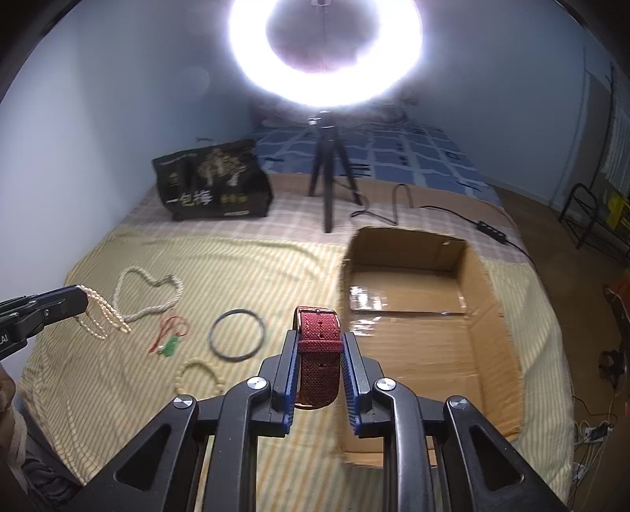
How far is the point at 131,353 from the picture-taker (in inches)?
9.69

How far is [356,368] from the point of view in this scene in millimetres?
92

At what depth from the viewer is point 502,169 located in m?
1.267

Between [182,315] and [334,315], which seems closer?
[334,315]

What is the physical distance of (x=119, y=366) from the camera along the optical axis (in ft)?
0.762

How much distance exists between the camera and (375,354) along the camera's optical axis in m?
0.246

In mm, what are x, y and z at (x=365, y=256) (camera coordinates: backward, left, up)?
(-327, -66, 23)

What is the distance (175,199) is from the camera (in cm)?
42.1

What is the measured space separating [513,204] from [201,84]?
6.154ft

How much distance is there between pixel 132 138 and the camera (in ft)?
1.442

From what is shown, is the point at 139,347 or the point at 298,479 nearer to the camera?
the point at 298,479

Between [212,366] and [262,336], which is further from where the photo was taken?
[262,336]

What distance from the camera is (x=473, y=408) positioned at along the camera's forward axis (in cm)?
6.1

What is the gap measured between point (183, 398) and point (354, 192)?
0.453 meters

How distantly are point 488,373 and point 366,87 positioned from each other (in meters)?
0.401

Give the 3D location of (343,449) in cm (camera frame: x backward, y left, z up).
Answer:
(-18.0, -2.4, -16.2)

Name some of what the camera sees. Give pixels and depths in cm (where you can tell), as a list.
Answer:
- long pearl necklace (150, 294)
- striped cloth (256, 268): 34.6 cm
- dark bangle (236, 335)
- black tripod (327, 189): 39.0 cm
- open cardboard box (414, 323): 27.1 cm
- red-strapped watch (318, 351): 10.8 cm

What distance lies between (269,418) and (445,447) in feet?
0.193
